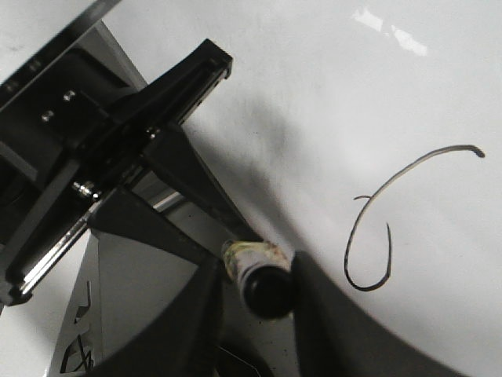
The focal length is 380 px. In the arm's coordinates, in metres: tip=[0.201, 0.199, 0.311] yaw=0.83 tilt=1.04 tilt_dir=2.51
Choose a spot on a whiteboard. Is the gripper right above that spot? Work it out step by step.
Whiteboard: at (343, 89)
Spot straight below the gripper: (256, 284)
Offset right in the image: about 0.052 m
Offset up in the image: about 0.158 m
Image right, in the arm's axes = (cos(yaw), sin(yaw)) = (cos(0.83), sin(0.83)) = (0.675, 0.738)
Image up, in the arm's axes = (-sin(yaw), cos(yaw)) = (-0.738, 0.675)
Move = offset right * image right + offset up * image up = 0.052 * (0.675, 0.738) + 0.158 * (-0.738, 0.675) = (-0.082, 0.145) m
Target = tip + move = (0.201, 0.199) + (-0.082, 0.145) = (0.119, 0.344) m
Length of the move = sqrt((-0.082)^2 + 0.145^2) = 0.167 m
Lined up (within 0.02 m)? 0.167 >= 0.02, so no
